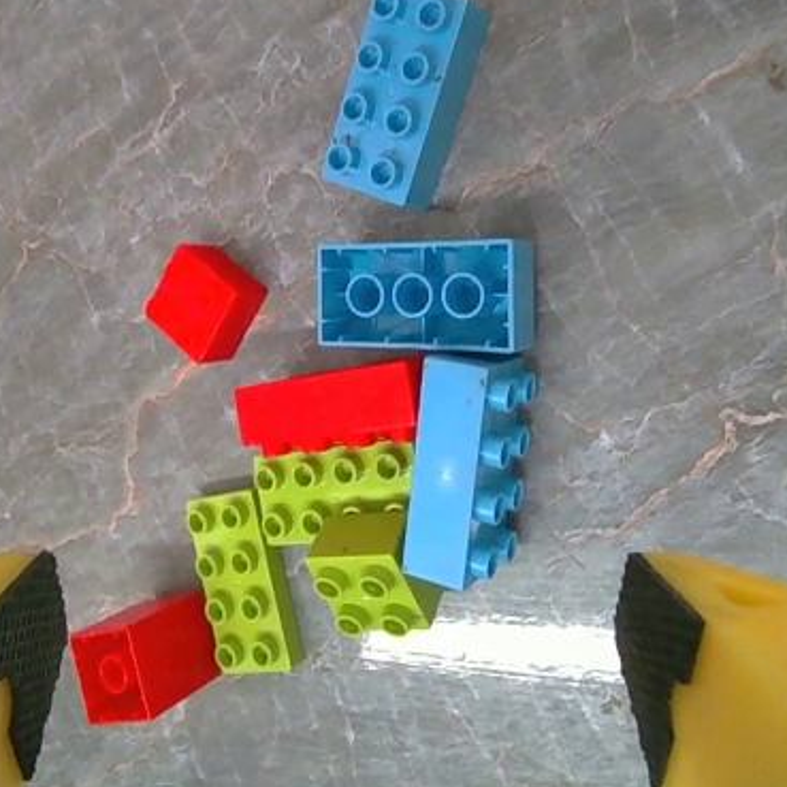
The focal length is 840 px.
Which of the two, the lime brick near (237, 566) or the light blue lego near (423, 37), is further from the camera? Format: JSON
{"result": "lime brick"}

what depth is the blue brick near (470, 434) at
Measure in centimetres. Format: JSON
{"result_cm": 22.8}

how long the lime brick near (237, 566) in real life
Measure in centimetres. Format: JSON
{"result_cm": 6.3}

